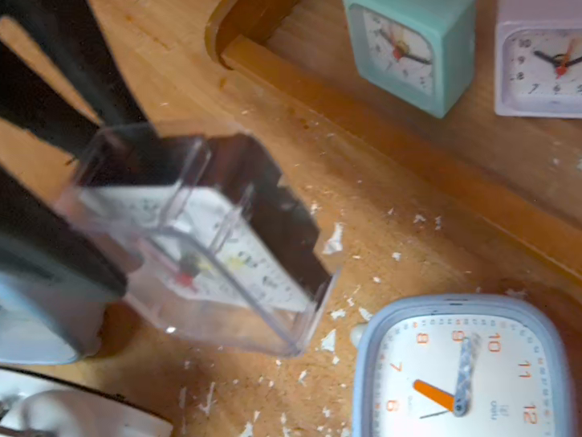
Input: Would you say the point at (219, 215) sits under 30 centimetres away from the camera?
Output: Yes.
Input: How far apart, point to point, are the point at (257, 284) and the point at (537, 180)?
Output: 19.8 centimetres.
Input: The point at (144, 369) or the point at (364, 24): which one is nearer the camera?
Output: The point at (364, 24).
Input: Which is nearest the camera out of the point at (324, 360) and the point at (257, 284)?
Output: The point at (257, 284).
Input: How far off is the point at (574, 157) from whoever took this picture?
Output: 27.4 centimetres.
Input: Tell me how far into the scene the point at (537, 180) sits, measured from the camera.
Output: 27.7 centimetres.
